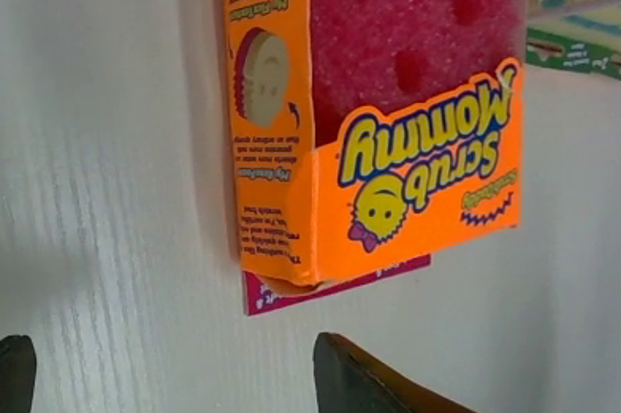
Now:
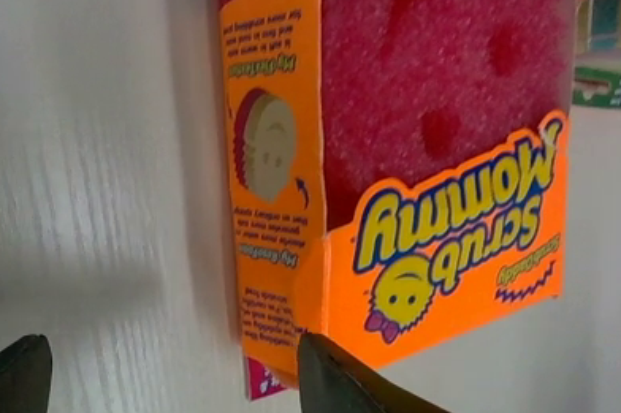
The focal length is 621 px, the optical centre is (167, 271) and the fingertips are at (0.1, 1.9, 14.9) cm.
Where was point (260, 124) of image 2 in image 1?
[257, 59]
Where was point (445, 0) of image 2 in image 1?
out of view
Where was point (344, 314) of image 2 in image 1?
[330, 222]
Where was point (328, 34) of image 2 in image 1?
out of view
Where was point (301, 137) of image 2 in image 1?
[293, 67]
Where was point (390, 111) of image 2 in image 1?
[368, 48]
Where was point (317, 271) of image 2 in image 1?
[307, 181]
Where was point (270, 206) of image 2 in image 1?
[266, 131]
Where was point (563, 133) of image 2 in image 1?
[517, 78]
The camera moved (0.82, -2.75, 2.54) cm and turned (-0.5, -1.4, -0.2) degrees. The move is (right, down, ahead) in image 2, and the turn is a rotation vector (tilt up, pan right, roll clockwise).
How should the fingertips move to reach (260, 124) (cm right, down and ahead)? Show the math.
Match in image 1: (257, 59)
Lens distortion: small
Corrected for the turn = (257, 59) rotated by (0.5, 1.4, 0.2) degrees = (274, 52)
Disparity in y = 52 − 124 = -72 px
Pixels from centre = 52 − 271 = -219 px
Depth = (focal length × move down − pixels from centre × move ahead) ÷ disparity = (621 × (-2.75) − (-219) × 2.54) ÷ (-72) = (-1707.75 − (-556.26)) ÷ (-72) = -1151.49 ÷ (-72) = 16.0 cm
Right of the camera = (x − centre x) × depth ÷ focal length = (260 − 167) × 16.0 ÷ 621 = 2.4 cm
Down from the camera = (y − centre y) × depth ÷ focal length = (124 − 271) × 16.0 ÷ 621 = -3.8 cm
From the fingertips = (right, down, depth) − fingertips = (2.4, -3.8, 16.0) − (0.1, 1.9, 14.9) = (2.3, -5.7, 1.1) cm
Would the fingertips close on that exact spot? no
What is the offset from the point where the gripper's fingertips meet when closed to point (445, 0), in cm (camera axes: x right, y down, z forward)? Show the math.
Match in image 1: out of view, so can't triangulate
Depth by eye ≈ 15.9 cm
Right of the camera = (x − centre x) × depth ÷ focal length = (445 − 167) × 15.9 ÷ 621 = 7.1 cm
Down from the camera = (y − centre y) × depth ÷ focal length = (0 − 271) × 15.9 ÷ 621 = -6.9 cm
From the fingertips = (right, down, depth) − fingertips = (7.1, -6.9, 15.9) − (0.1, 1.9, 14.9) = (7.0, -8.8, 1.0) cm
Would the fingertips close on that exact spot? no
